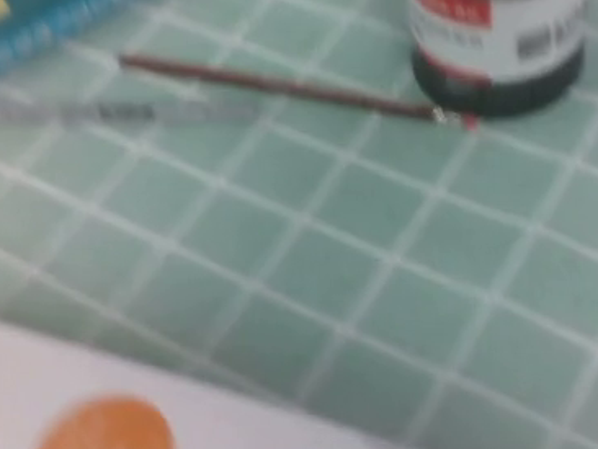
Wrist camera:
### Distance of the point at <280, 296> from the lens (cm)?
41.6 centimetres.

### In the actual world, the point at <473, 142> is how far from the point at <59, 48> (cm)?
22.5 centimetres.

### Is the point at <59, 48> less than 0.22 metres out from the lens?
No.

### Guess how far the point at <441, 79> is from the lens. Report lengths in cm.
44.8 centimetres.

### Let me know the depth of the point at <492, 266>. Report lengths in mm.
411 millimetres.

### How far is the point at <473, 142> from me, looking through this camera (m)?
0.450 metres.

